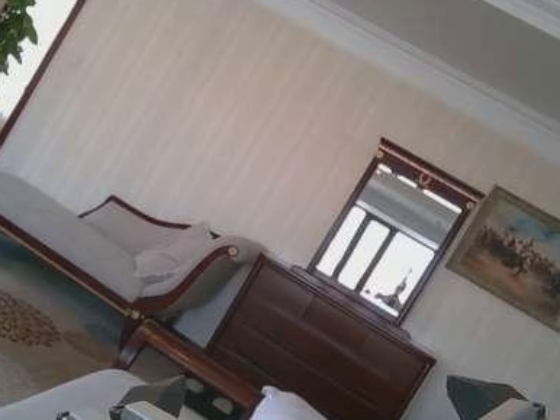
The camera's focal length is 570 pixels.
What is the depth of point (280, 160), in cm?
380.2
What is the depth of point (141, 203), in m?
3.91
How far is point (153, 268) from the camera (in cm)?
330.6
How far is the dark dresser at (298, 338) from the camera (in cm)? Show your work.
Real size ≈ 111.9 cm
Edges: (235, 301), (406, 402)
Size in the image = √((406 − 235)² + (402 − 301)²) = 199 px
Distance = focal length × real size ÷ size in the image = 570 × 111.9 ÷ 199 = 320.5 cm
